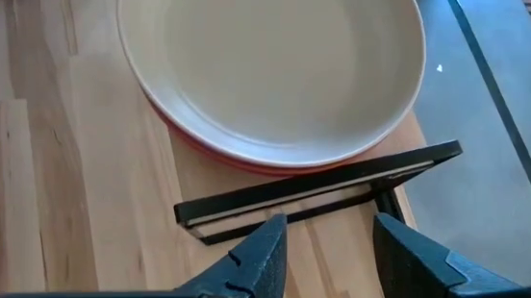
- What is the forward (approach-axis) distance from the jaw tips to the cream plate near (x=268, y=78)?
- 13 cm.
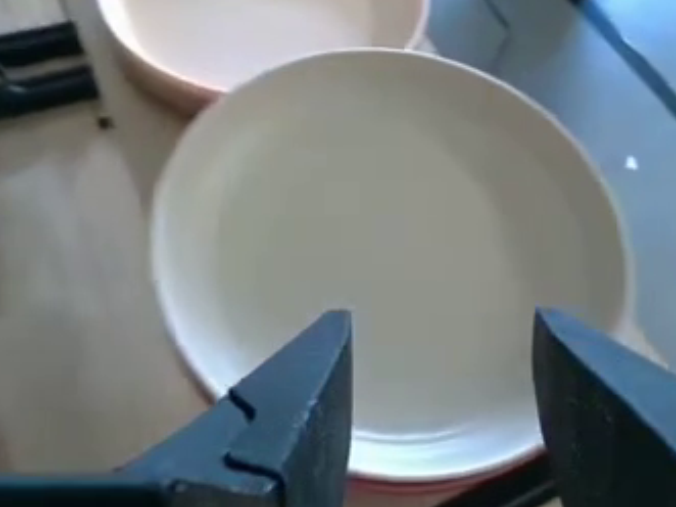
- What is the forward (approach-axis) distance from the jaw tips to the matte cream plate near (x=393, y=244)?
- 18 cm.
